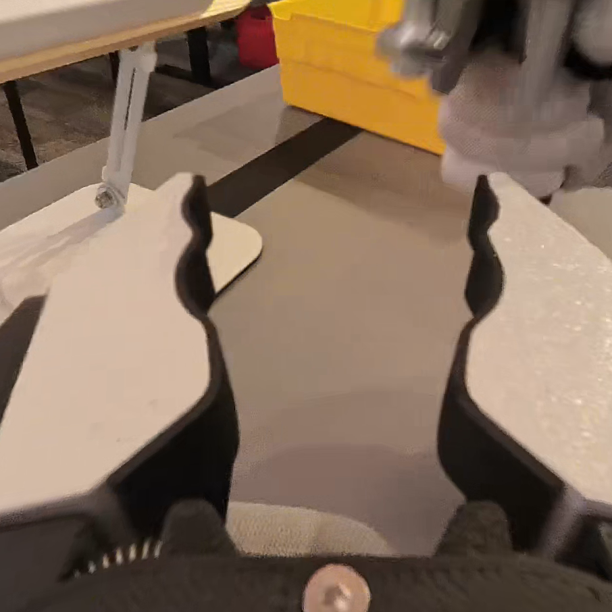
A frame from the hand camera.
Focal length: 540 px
From where this photo was taken, how far away is the table at [323, 277]? Use a full sentence.
The table at [323, 277] has a depth from the camera of 36.1 centimetres.
From where this photo was taken, how far away is the spot at pixel [592, 113]? Use a full sentence.
The spot at pixel [592, 113] has a depth from the camera of 19.4 centimetres.
From where this photo was taken, how far away is the spot at pixel [61, 55]? Use a full sentence.
The spot at pixel [61, 55] has a depth from the camera of 23.2 centimetres.
From where this photo was taken, how far away is the spot at pixel [34, 341]? Use a full sentence.
The spot at pixel [34, 341] has a depth from the camera of 8.5 centimetres.
From where this photo was taken, how far away is the spot at pixel [14, 332]? Use a full sentence.
The spot at pixel [14, 332] has a depth from the camera of 8.7 centimetres.
From where this photo was taken, how far away is the spot at pixel [388, 508]? Use a full sentence.
The spot at pixel [388, 508] has a depth from the camera of 25.1 centimetres.
Which of these is closer to the viewer: the spot at pixel [379, 146] or the spot at pixel [501, 54]? Use a full sentence.
When the spot at pixel [379, 146] and the spot at pixel [501, 54] are compared by distance to the camera, the closer is the spot at pixel [501, 54].
How far is it from the spot at pixel [501, 54] over to the table at [323, 277]? Use a full sentence.
The Euclidean distance from the spot at pixel [501, 54] to the table at [323, 277] measures 20.4 centimetres.
